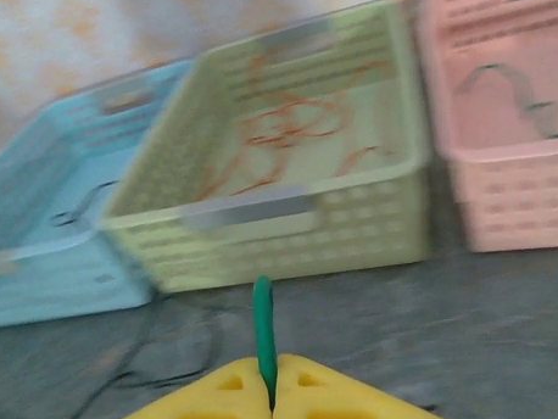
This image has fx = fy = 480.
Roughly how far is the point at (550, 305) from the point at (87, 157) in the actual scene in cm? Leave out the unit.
53.4
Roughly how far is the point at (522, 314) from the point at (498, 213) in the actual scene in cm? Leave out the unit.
5.6
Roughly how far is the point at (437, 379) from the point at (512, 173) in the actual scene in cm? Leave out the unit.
11.3
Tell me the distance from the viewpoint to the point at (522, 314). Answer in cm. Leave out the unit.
25.8
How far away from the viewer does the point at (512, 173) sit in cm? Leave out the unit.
24.5
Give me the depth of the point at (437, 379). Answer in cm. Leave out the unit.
24.6
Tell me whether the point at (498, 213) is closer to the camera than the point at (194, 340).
Yep
